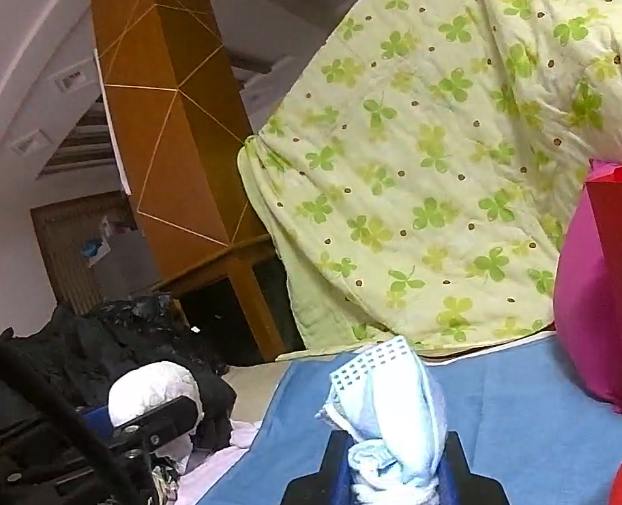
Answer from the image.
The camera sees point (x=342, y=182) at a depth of 1.294 m.
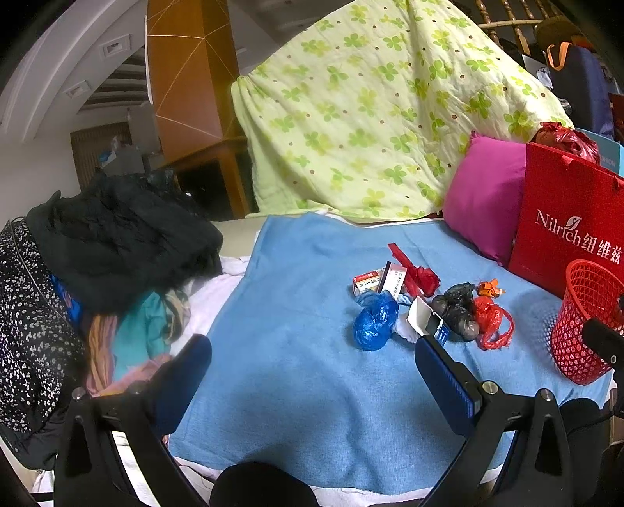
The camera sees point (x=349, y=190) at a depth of 0.973 m.
